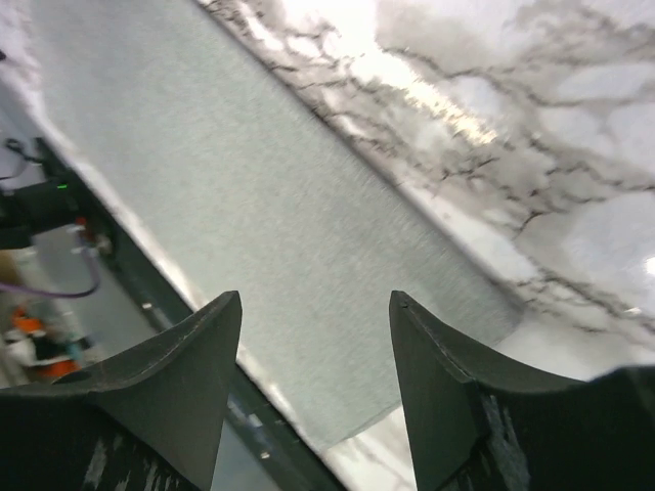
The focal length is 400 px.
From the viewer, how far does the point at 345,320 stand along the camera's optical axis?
0.275 m

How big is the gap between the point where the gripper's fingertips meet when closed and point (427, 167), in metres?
0.087

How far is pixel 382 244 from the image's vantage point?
22.6cm

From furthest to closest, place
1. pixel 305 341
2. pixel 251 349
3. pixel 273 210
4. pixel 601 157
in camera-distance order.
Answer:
pixel 251 349
pixel 305 341
pixel 273 210
pixel 601 157

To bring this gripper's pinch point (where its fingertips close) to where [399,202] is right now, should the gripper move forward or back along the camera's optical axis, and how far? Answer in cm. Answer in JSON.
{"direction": "forward", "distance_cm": 5.8}

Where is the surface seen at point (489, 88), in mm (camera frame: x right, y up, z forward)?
(63, 63, 158)

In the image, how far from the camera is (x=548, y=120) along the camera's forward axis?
0.149 m

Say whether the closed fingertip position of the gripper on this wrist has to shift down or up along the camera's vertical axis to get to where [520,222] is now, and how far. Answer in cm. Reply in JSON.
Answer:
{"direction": "up", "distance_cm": 3.0}

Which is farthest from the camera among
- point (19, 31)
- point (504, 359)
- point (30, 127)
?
point (30, 127)

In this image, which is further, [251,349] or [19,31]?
[19,31]

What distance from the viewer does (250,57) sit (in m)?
0.235

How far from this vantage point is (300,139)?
0.235 metres

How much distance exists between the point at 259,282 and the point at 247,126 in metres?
0.127

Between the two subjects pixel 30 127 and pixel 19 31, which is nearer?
pixel 19 31

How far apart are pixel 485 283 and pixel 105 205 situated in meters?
0.465

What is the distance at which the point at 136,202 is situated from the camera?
0.426 m

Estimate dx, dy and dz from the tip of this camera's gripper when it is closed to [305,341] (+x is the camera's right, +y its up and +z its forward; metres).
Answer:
(-0.014, -0.054, 0.169)

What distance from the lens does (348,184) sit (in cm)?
22.5

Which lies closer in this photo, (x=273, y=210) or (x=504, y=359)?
(x=504, y=359)

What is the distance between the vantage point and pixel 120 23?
310mm

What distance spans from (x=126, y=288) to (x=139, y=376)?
54.8 centimetres

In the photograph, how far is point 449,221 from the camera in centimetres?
19.3

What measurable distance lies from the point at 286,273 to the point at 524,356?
0.550ft

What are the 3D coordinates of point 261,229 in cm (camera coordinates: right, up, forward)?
(-5.1, 1.3, 29.5)

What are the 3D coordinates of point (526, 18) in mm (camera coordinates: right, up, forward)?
(69, 81, 141)

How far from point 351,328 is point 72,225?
54.4 cm

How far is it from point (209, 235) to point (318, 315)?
12.8 cm
